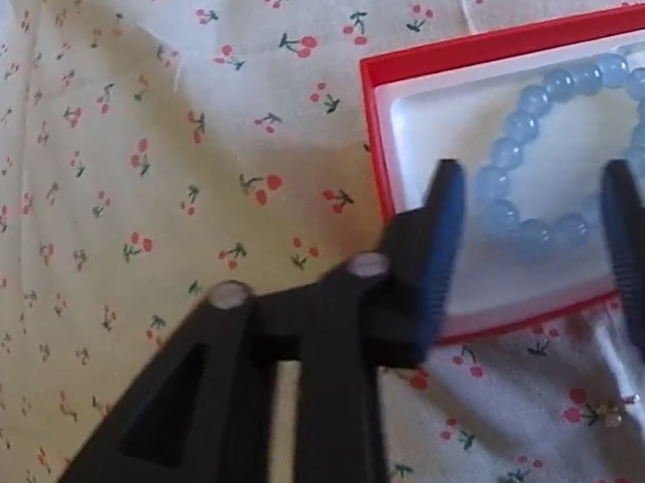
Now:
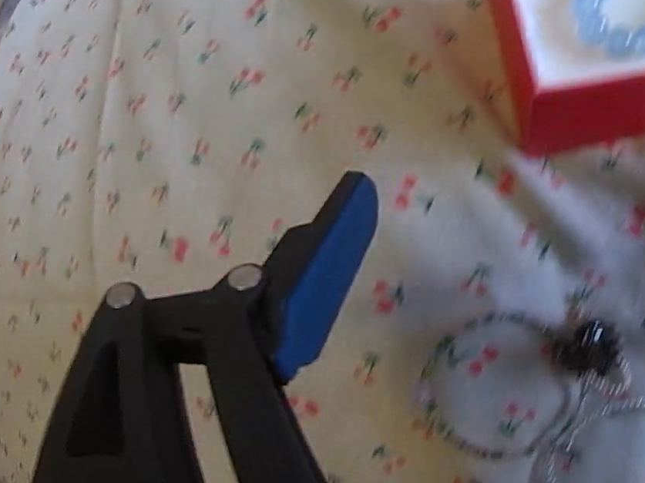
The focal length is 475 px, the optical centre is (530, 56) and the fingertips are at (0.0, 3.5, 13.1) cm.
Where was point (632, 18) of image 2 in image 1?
[555, 191]
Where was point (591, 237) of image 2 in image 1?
[522, 425]
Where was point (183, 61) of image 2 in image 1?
[79, 212]
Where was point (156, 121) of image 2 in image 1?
[66, 276]
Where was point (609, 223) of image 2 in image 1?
[542, 408]
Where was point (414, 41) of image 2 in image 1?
[296, 220]
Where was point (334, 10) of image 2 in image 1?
[210, 170]
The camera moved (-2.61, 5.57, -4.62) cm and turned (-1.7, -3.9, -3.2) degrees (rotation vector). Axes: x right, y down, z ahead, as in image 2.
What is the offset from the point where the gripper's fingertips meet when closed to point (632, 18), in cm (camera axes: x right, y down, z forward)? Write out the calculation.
Same point in image 1: (555, 191)
Lens distortion: small
Without the rotation = (555, 191) rotated by (1.7, 3.9, 3.2) degrees = (580, 179)
Parallax in y = 179 - 18 = 161 px
Pixels from centre = 179 - 56 = 123 px
Depth = (focal length * move down - pixels from centre * move ahead) / parallax = (475 * 5.57 - 123 * (-4.62)) / 161 = (2645.75 - (-568.26)) / 161 = 3214.01 / 161 = 20.0 cm
Right of the camera = (x - centre x) * depth / focal length = (632 - 530) * 20.0 / 475 = 4.3 cm
Down from the camera = (y - centre y) * depth / focal length = (18 - 56) * 20.0 / 475 = -1.6 cm
Offset = (right, down, depth) - fingertips = (4.3, -1.6, 20.0) - (0.0, 3.5, 13.1) = (4.3, -5.1, 6.9) cm
Between the fingers? no
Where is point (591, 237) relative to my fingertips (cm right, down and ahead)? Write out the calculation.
Same point in image 1: (522, 425)
Lens distortion: too large to triangulate
Depth ≈ 18.2 cm
Right of the camera ≈ 2.5 cm
Down from the camera ≈ 7.4 cm
Offset = (right, down, depth) - fingertips = (2.5, 7.4, 18.2) - (0.0, 3.5, 13.1) = (2.5, 3.9, 5.1) cm
Between the fingers? no
